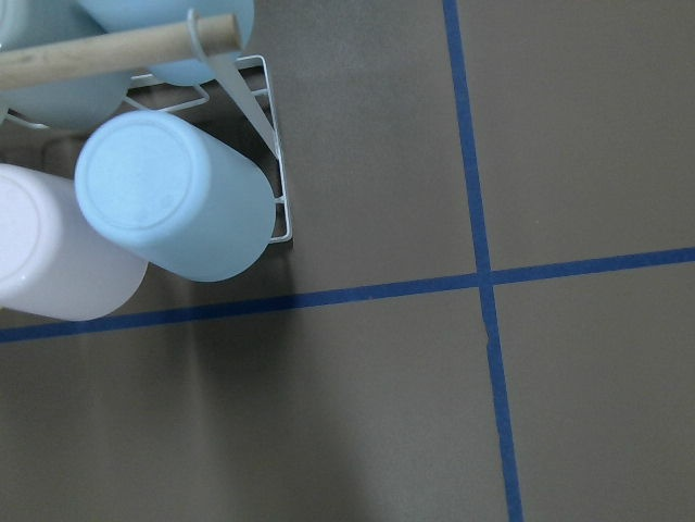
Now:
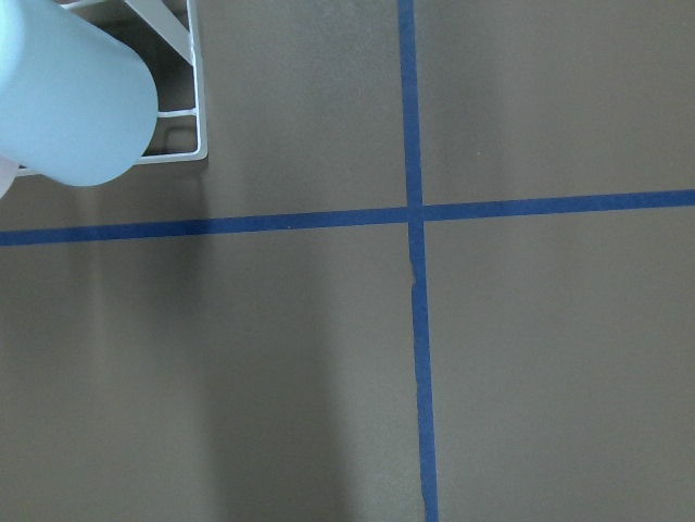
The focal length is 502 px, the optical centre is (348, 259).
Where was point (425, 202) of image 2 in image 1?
[492, 268]
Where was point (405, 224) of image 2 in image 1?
[476, 289]
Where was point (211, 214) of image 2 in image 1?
[298, 290]
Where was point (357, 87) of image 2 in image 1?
[424, 169]
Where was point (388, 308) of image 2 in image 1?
[466, 366]
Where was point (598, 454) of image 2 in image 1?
[670, 489]
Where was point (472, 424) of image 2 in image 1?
[553, 470]
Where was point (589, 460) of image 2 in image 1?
[661, 496]
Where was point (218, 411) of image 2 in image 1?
[314, 475]
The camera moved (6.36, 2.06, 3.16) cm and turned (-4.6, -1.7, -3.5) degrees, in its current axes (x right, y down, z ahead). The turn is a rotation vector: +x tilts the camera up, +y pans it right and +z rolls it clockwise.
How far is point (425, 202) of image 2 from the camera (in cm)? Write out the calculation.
In image 1: (492, 268)
Lens distortion: small
Corrected for the turn = (492, 268) rotated by (4.6, 1.7, 3.5) degrees = (509, 237)
Parallax in x = 509 - 425 = 84 px
Pixels from centre = 509 - 348 = 161 px
Depth = (focal length · move right - pixels from centre · move ahead) / parallax = (502 · 6.36 - 161 · 3.16) / 84 = (3192.72 - 508.76) / 84 = 2683.96 / 84 = 32.0 cm
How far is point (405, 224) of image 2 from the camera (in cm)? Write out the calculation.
In image 1: (476, 289)
Lens distortion: small
Corrected for the turn = (476, 289) rotated by (4.6, 1.7, 3.5) degrees = (491, 257)
Parallax in x = 491 - 405 = 86 px
Pixels from centre = 491 - 348 = 143 px
Depth = (focal length · move right - pixels from centre · move ahead) / parallax = (502 · 6.36 - 143 · 3.16) / 86 = (3192.72 - 451.88) / 86 = 2740.84 / 86 = 31.9 cm
